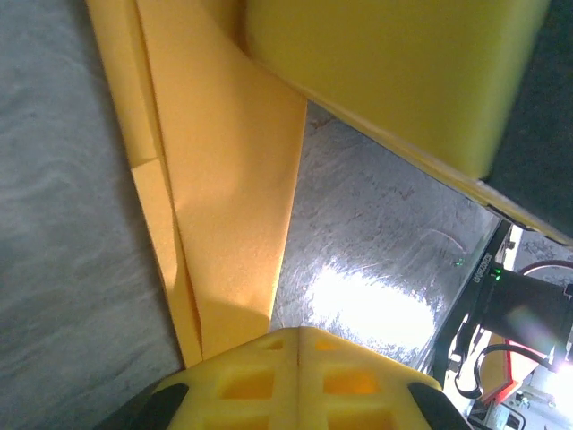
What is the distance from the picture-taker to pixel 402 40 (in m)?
0.04

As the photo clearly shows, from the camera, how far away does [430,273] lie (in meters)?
0.20

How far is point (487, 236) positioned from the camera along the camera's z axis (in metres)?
0.33

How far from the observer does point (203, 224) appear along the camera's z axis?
0.06 meters

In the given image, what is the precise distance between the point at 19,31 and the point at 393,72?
0.136 feet

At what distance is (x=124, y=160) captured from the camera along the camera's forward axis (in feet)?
0.17

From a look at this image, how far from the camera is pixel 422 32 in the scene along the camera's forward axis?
35 mm

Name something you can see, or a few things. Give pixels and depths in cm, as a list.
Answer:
- folded paper [224,161]: 6.4 cm

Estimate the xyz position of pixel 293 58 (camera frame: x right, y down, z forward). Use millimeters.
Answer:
(0, -21, 46)

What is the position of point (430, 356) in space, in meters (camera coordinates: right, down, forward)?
(0.106, 0.107, 0.265)

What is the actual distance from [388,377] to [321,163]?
51 mm

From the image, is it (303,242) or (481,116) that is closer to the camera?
(481,116)

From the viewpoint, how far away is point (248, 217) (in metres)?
0.07

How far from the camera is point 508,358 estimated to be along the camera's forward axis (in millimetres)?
613

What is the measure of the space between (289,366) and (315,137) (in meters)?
0.05

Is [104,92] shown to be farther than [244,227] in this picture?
No

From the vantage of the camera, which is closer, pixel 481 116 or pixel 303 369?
pixel 481 116

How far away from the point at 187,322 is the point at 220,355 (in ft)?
0.04
